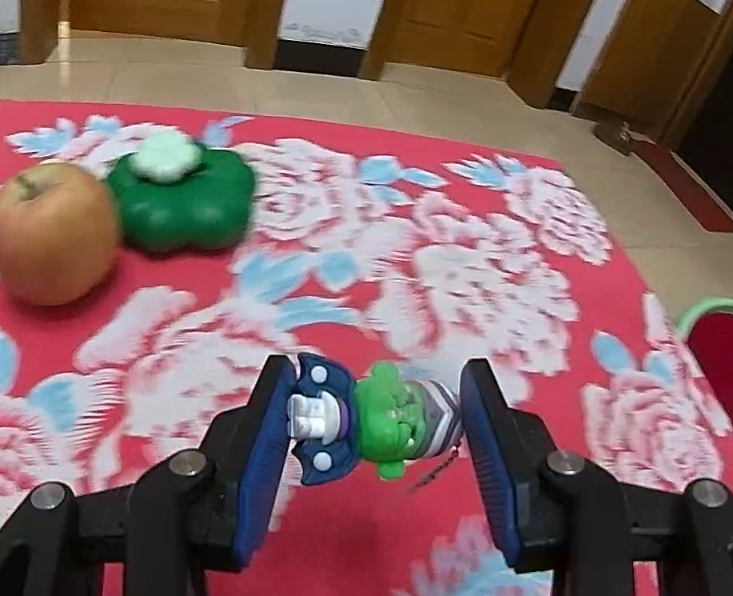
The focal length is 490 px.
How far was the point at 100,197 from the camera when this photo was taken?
0.20 m

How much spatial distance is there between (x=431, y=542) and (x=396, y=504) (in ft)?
0.07

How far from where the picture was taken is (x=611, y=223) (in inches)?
61.92

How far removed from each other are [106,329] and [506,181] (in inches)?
13.39

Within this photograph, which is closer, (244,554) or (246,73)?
(244,554)

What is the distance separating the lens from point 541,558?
6.7 cm

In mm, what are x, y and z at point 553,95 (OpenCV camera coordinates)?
(925, -983, 2153)

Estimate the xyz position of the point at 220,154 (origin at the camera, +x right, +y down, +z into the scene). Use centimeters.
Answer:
(-9.1, -8.7, 28.6)

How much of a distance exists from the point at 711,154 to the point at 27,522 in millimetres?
3080

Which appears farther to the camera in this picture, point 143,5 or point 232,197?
point 143,5

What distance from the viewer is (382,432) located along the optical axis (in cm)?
11.3

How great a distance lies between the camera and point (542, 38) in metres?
2.01

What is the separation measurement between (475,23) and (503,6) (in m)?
0.17

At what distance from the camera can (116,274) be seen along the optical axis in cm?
23.8

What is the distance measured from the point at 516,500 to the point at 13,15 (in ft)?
6.39

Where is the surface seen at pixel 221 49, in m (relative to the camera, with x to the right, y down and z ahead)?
(-0.587, -0.965, 1.703)

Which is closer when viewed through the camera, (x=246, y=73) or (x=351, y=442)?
(x=351, y=442)

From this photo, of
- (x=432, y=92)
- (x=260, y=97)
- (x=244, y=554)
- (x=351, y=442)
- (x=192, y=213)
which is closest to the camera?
(x=244, y=554)

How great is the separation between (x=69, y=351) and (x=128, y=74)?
5.241ft

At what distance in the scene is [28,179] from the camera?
184mm

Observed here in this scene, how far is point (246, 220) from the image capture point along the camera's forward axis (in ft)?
0.89

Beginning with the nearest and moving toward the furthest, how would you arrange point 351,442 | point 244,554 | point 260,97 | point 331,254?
point 244,554 → point 351,442 → point 331,254 → point 260,97

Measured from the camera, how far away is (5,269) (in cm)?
17.8
